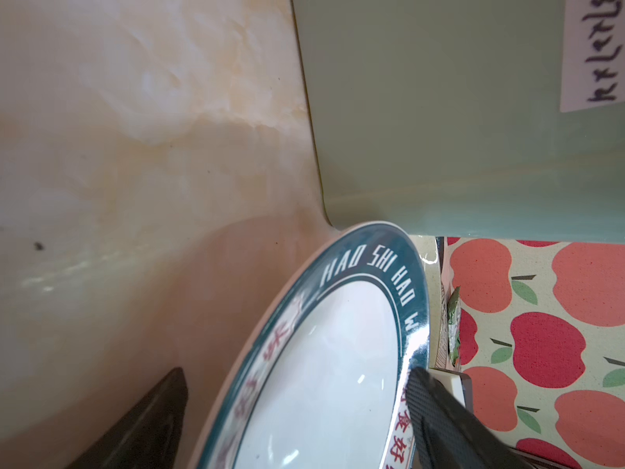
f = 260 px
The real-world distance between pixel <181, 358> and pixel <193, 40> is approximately 118 mm.
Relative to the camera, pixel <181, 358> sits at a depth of 97 mm.
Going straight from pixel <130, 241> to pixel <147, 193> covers 16 mm.
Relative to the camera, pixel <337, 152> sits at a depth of 167 mm.
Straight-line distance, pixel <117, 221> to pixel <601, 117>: 172 mm.
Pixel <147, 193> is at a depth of 88 mm.
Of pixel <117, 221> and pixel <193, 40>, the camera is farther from pixel <193, 40>.
